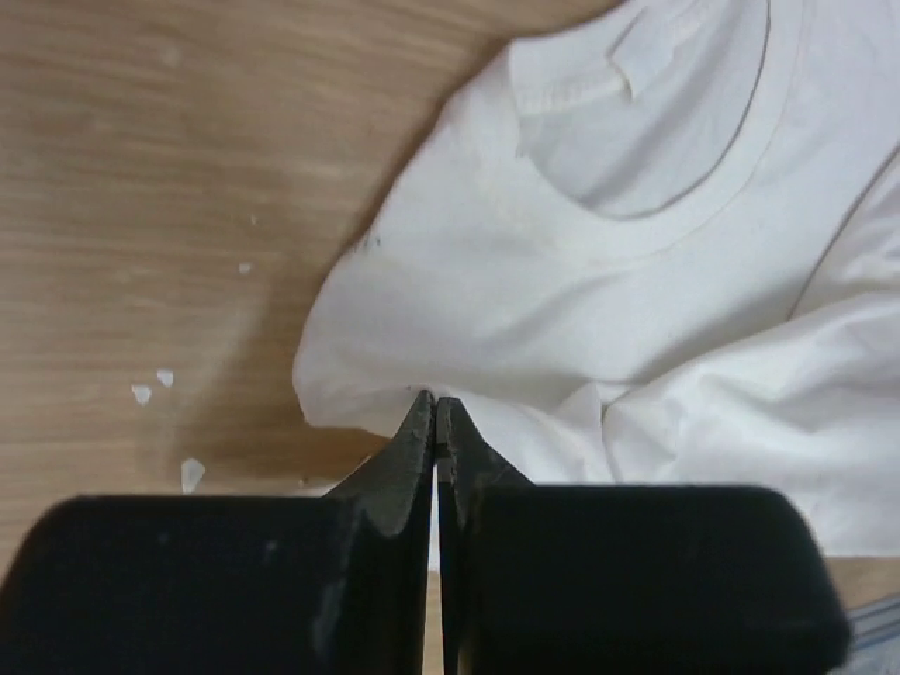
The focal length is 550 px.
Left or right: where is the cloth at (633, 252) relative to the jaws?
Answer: right
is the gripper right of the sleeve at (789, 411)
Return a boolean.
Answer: false
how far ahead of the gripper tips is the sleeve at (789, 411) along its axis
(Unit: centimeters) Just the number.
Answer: 9.3
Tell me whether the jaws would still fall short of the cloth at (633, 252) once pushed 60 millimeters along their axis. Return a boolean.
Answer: true
